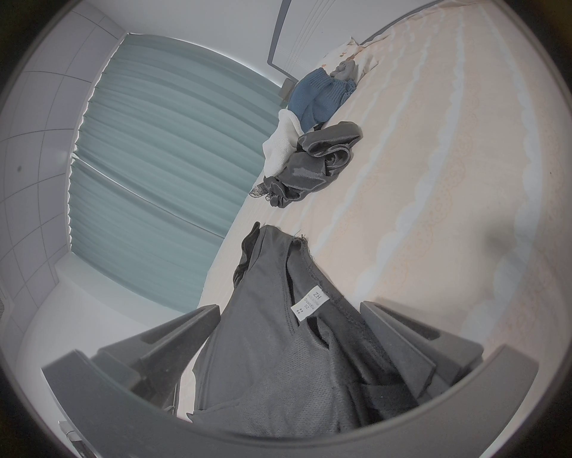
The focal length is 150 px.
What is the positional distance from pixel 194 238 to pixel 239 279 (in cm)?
162.2

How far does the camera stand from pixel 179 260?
1.729 metres

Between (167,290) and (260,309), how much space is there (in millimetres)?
2471

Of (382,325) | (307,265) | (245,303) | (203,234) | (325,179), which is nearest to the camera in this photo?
(382,325)

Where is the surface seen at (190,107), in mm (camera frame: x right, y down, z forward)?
(-924, -1178, 1099)

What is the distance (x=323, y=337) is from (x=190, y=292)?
2.502 meters

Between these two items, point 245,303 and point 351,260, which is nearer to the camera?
point 351,260

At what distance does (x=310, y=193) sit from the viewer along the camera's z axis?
254 mm

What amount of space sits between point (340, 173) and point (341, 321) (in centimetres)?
17.9

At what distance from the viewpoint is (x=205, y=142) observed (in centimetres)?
129.7

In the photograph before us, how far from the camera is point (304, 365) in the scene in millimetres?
101

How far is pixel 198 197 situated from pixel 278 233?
1575 millimetres

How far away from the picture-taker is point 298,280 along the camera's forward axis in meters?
0.165

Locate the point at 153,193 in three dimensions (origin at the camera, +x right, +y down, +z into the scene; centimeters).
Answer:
(-143.0, -39.1, 133.2)

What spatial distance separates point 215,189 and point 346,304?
1.680 metres

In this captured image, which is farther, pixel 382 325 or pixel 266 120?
pixel 266 120

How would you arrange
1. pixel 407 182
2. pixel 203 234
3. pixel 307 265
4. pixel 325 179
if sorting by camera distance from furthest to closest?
pixel 203 234 > pixel 325 179 > pixel 307 265 > pixel 407 182

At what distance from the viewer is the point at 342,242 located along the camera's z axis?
0.147m

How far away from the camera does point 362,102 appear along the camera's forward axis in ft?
0.757

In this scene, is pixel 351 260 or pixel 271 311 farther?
pixel 271 311

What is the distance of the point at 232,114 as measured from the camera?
1.254m

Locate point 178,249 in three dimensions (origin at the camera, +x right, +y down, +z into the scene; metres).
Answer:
(-1.330, 0.246, 1.665)

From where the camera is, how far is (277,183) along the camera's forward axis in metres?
0.305
